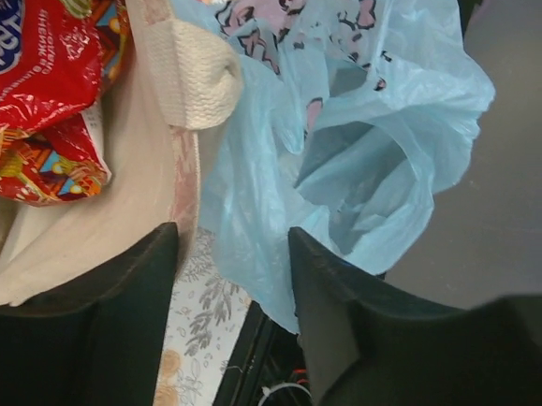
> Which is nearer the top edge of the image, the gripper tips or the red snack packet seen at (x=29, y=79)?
the red snack packet seen at (x=29, y=79)
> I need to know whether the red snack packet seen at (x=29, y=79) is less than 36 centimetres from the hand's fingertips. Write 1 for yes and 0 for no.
1
